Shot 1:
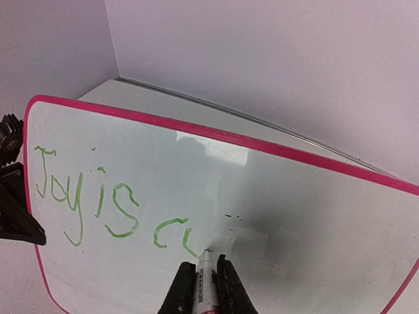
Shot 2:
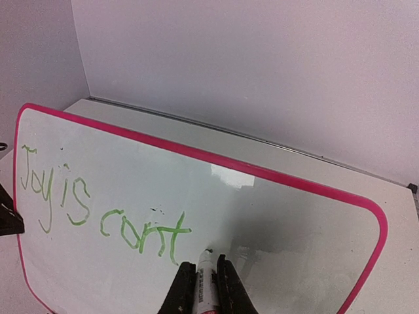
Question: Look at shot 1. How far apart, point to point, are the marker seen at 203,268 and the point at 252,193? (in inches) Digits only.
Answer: 2.2

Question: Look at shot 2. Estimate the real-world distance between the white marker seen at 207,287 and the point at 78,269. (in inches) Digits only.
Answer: 6.8

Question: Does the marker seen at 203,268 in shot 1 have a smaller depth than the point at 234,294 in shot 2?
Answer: no

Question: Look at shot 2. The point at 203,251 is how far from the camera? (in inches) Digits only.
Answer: 5.6

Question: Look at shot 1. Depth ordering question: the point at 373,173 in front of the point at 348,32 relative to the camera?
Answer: yes

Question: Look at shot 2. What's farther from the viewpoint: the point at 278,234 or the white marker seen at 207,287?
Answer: point at 278,234

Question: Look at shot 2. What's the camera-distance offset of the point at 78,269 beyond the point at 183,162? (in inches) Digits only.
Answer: 1.4

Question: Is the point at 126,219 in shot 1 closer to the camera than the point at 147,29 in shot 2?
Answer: yes

